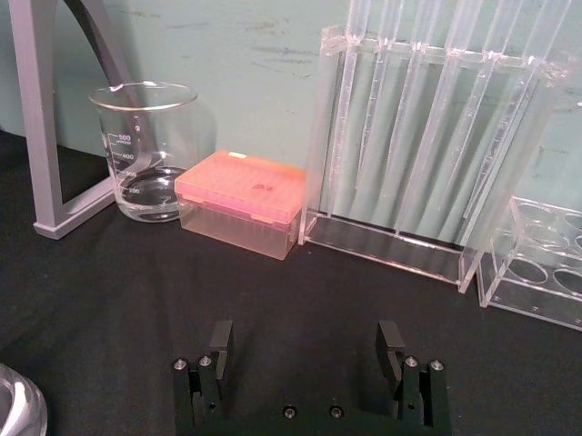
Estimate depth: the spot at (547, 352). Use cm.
It's roughly 26 cm from the lens.
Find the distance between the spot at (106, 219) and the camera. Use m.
Looks like 0.36 m.
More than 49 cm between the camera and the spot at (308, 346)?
No.
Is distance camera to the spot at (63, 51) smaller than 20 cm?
No.
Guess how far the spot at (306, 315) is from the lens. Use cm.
Looks like 27 cm.
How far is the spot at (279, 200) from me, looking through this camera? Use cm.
Somewhere near 31 cm.
